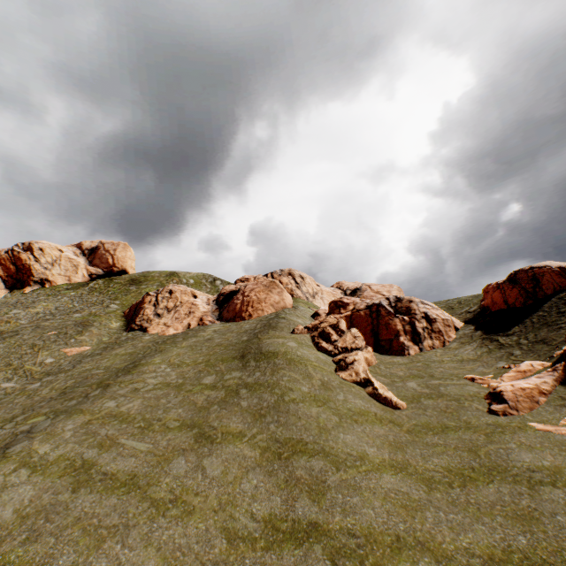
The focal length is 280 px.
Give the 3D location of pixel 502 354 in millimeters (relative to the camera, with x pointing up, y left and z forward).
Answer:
(-4984, -15386, 19812)

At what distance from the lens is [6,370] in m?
24.9

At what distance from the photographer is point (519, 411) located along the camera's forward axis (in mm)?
13266

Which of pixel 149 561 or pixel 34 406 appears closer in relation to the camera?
pixel 149 561

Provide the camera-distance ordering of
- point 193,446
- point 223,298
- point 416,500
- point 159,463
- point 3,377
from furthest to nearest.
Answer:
1. point 223,298
2. point 3,377
3. point 193,446
4. point 159,463
5. point 416,500

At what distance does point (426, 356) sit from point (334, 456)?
1538 cm

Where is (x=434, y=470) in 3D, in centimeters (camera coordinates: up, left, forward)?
(-691, -558, 1041)

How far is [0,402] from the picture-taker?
19.4 m

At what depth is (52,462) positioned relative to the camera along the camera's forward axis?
1143 cm

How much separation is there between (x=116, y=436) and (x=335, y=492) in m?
9.94

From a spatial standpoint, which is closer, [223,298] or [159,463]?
[159,463]

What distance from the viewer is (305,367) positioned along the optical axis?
17.6 meters

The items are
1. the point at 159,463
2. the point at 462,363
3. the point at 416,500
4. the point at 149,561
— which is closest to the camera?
the point at 149,561

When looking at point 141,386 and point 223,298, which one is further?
point 223,298

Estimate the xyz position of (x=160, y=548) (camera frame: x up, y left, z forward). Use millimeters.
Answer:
(-7535, 3473, 8023)

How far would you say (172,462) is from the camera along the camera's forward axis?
11.2m

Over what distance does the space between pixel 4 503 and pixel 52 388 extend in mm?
12651

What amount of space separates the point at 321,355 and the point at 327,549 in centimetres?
1278

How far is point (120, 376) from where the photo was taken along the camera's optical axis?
19.6 metres

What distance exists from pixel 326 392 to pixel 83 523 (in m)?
11.1

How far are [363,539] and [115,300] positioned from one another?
51.1m

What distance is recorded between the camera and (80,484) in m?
10.3

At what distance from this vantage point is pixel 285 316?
1187 inches
